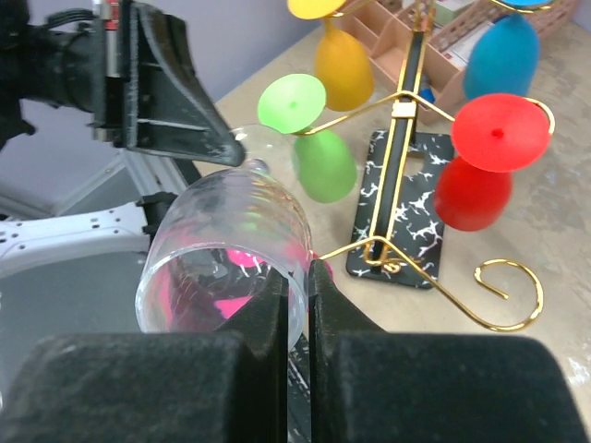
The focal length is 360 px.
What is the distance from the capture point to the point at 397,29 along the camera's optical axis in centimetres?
63.4

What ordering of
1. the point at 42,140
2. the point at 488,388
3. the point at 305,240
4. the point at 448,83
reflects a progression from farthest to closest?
the point at 42,140 > the point at 448,83 > the point at 305,240 > the point at 488,388

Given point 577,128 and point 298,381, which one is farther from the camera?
point 577,128

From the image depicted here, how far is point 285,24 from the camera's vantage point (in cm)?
75.1

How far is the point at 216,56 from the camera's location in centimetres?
72.4

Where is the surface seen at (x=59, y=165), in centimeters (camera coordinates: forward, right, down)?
(71.6, -48.4, -12.1)

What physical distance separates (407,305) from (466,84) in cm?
32.5

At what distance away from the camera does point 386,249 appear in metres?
0.314

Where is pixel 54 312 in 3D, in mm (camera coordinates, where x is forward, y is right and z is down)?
(705, -486, 169)

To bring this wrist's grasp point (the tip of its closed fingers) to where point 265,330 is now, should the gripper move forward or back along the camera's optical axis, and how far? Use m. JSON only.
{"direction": "back", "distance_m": 0.072}

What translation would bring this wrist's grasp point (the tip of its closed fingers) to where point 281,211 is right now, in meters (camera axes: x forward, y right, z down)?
(0.000, -0.007, -0.022)

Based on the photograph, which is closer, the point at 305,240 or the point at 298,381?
the point at 298,381

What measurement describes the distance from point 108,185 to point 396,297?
0.635 meters

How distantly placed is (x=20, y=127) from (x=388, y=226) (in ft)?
1.042

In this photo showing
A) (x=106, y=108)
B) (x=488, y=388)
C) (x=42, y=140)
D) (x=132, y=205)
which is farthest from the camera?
(x=42, y=140)

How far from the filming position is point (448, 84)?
1.873ft

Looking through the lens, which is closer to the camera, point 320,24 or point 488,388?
point 488,388

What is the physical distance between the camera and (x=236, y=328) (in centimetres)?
8.0

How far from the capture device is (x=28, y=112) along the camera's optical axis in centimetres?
60.4

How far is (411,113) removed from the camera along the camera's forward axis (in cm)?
34.2

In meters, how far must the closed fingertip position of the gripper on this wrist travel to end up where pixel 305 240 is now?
0.011

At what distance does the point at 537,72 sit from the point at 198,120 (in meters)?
0.635

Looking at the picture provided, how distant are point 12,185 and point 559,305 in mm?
962

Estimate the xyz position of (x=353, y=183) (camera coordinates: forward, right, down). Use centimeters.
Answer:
(50.4, 7.1, -6.0)

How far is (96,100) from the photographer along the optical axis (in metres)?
0.248

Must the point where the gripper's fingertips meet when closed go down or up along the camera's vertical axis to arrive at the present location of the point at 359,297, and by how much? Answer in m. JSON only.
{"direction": "down", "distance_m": 0.098}

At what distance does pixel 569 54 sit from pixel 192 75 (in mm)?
671
